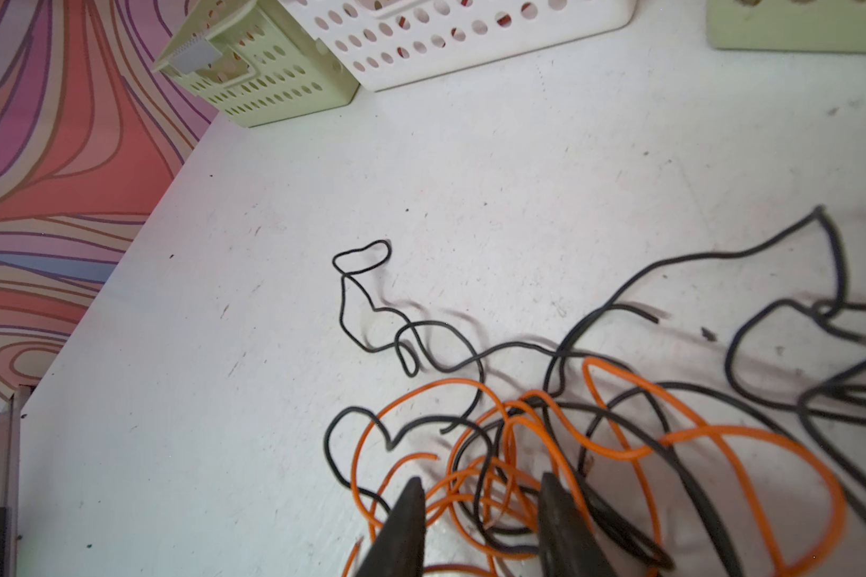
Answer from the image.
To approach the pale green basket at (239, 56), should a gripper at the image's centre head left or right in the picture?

left

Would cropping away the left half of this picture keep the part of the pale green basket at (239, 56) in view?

no

